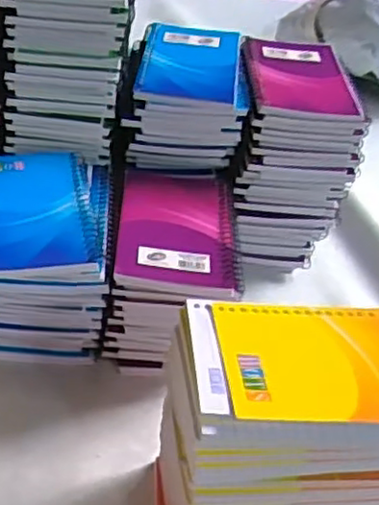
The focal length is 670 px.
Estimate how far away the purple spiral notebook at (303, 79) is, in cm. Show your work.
Edges: (244, 39), (364, 118)
Physical span ≈ 12.3 cm
Span in pixels = sqrt((364 - 244)^2 + (118 - 39)^2) = 144 px
Depth = focal length * physical span / span in pixels = 670 * 12.3 / 144 = 57.2 cm
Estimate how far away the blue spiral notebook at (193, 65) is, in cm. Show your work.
Edges: (141, 60), (238, 71)
Physical span ≈ 8.3 cm
Span in pixels = sqrt((238 - 141)^2 + (71 - 60)^2) = 98 px
Depth = focal length * physical span / span in pixels = 670 * 8.3 / 98 = 56.7 cm
